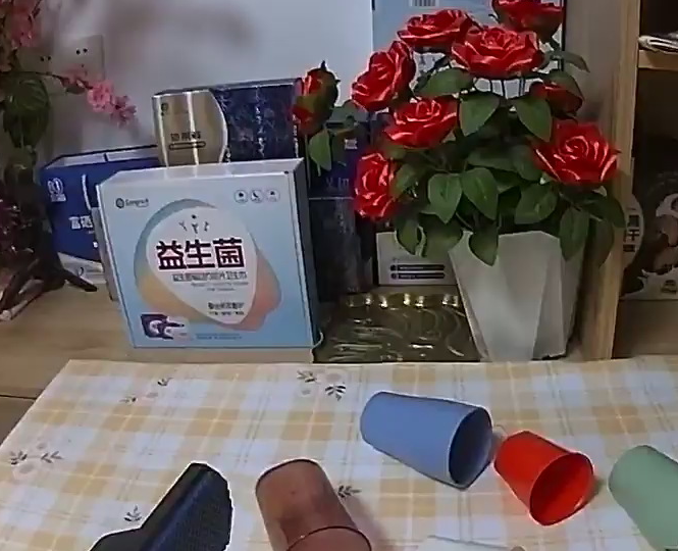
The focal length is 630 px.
Question: 14 in: is the point at column 412, row 81 farther than that from the camera? Yes or no?
Answer: yes

Question: how far is it the point at column 256, row 30 to the point at column 503, row 268
Tell me briefly.
Answer: I get 22.7 in.

Question: Under 10 in from the camera, the point at column 503, row 268? Yes or no?
Answer: no

Question: What's the camera depth reading for the point at column 279, row 307? Tell me briefly.
Answer: 31.8 in from the camera.

Question: Out of the point at column 657, row 54 and the point at column 256, row 30, which one is the farther away? Tell me briefly.
Answer: The point at column 256, row 30 is the more distant one.

Question: Does the gap between the lens and the point at column 46, row 410 exceed 20 in? Yes or no?
Answer: yes

Question: How far apart, point to point, are the point at column 279, row 307 and the point at column 46, row 410? Tell me briefly.
Answer: I'd say 12.9 in.

Question: Give me the depth of the point at column 50, row 538. Tell me briefly.
Answer: 19.4 in, roughly.

